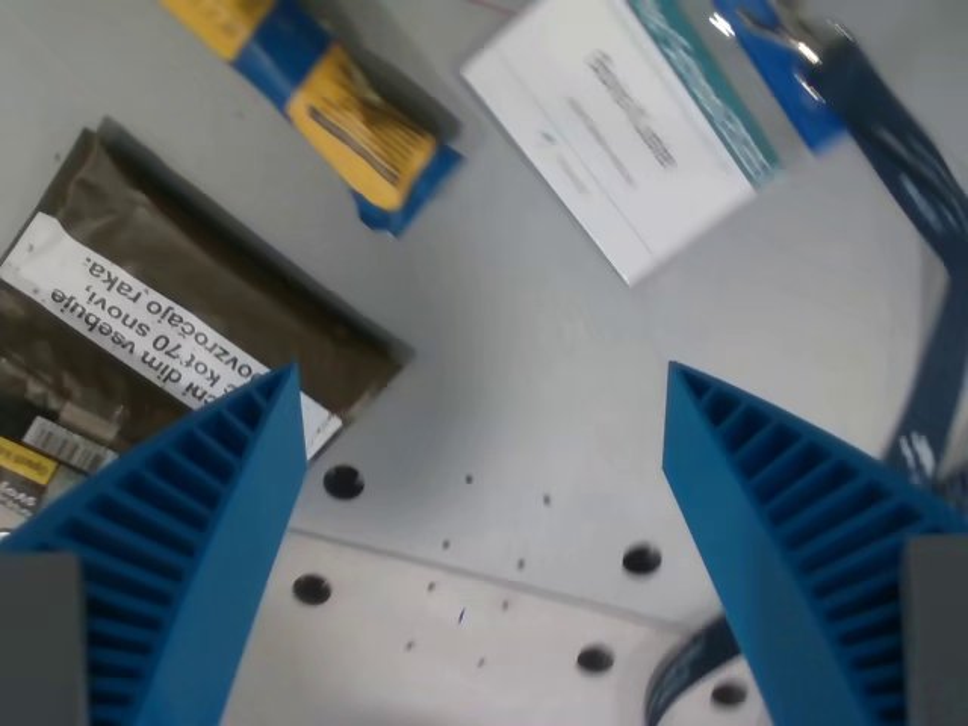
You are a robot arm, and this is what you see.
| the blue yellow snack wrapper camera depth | 31.5 centimeters |
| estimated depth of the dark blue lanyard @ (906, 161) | 34.2 centimeters |
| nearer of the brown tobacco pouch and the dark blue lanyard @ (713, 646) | the brown tobacco pouch |
